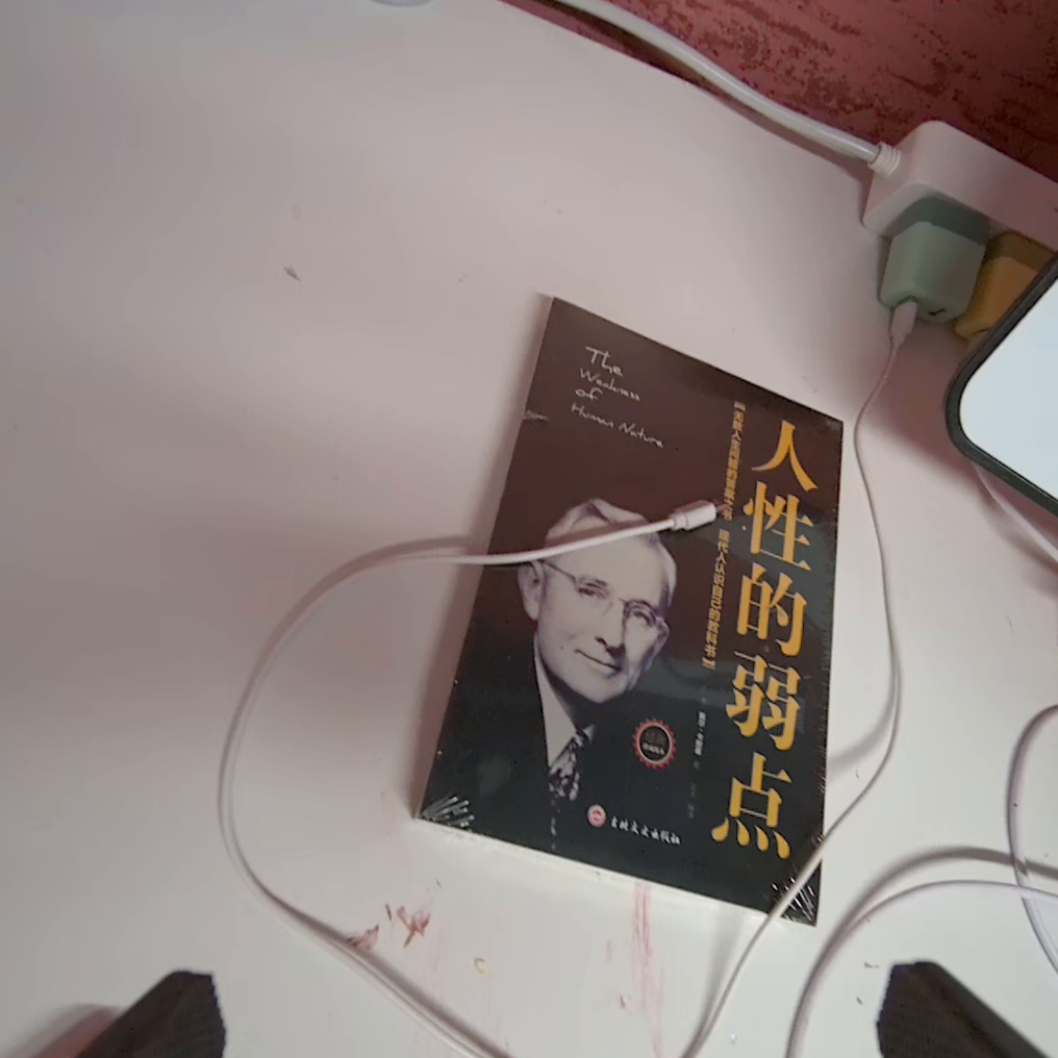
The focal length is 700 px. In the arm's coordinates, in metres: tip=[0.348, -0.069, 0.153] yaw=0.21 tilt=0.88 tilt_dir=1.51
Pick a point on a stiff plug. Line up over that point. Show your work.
Stiff plug: pixel (693, 514)
Going straight down, the gripper lands at: (415, 939)
Gap right in the image ≈ 0.095 m
Gap up in the image ≈ 0.142 m
Image right, in the arm's axes = (cos(yaw), sin(yaw)) = (cos(0.21), sin(0.21)) = (0.978, 0.208)
Image up, in the arm's axes = (-sin(yaw), cos(yaw)) = (-0.208, 0.978)
Move = gap right * image right + gap up * image up = 0.095 * (0.978, 0.208) + 0.142 * (-0.208, 0.978) = (0.063, 0.159) m
Target = tip + move = (0.348, -0.069) + (0.063, 0.159) = (0.411, 0.090) m
Distance to move = sqrt(0.063^2 + 0.159^2) = 0.171 m
Lined up before moving (within 0.02 m)? 0.171 >= 0.02, so no
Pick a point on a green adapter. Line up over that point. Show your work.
Green adapter: pixel (927, 270)
Going straight down, the gripper lands at: (415, 939)
Gap right in the image ≈ 0.237 m
Gap up in the image ≈ 0.292 m
Image right, in the arm's axes = (cos(yaw), sin(yaw)) = (cos(0.21), sin(0.21)) = (0.978, 0.208)
Image up, in the arm's axes = (-sin(yaw), cos(yaw)) = (-0.208, 0.978)
Move = gap right * image right + gap up * image up = 0.237 * (0.978, 0.208) + 0.292 * (-0.208, 0.978) = (0.171, 0.335) m
Target = tip + move = (0.348, -0.069) + (0.171, 0.335) = (0.519, 0.266) m
Distance to move = sqrt(0.171^2 + 0.335^2) = 0.376 m
Lined up before moving (within 0.02 m)? 0.376 >= 0.02, so no
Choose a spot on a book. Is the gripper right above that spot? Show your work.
Book: pixel (640, 676)
Going straight down, the gripper lands at: (415, 939)
Gap right in the image ≈ 0.074 m
Gap up in the image ≈ 0.081 m
Image right, in the arm's axes = (cos(yaw), sin(yaw)) = (cos(0.21), sin(0.21)) = (0.978, 0.208)
Image up, in the arm's axes = (-sin(yaw), cos(yaw)) = (-0.208, 0.978)
Move = gap right * image right + gap up * image up = 0.074 * (0.978, 0.208) + 0.081 * (-0.208, 0.978) = (0.056, 0.095) m
Target = tip + move = (0.348, -0.069) + (0.056, 0.095) = (0.404, 0.026) m
Distance to move = sqrt(0.056^2 + 0.095^2) = 0.110 m
Lined up (within 0.02 m)? 0.110 >= 0.02, so no
